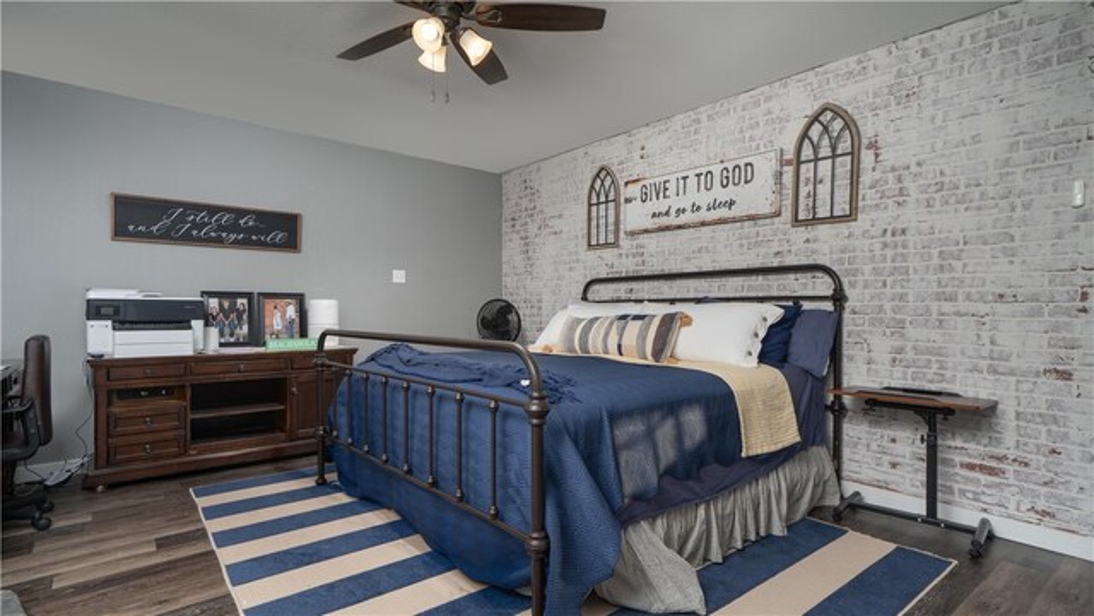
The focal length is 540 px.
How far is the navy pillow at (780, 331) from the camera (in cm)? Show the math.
Opposite edges: (794, 302), (774, 367)
Actual size ≈ 37.0 cm
Size in pixels = √((794 - 774)² + (367 - 302)²) = 68 px
Depth = focal length × actual size / size in pixels = 540 × 37.0 / 68 = 293.8 cm
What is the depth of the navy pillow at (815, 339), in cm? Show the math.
Opposite edges: (829, 310), (815, 377)
Actual size ≈ 36.8 cm
Size in pixels = √((829 - 815)² + (377 - 310)²) = 68 px
Depth = focal length × actual size / size in pixels = 540 × 36.8 / 68 = 292.2 cm
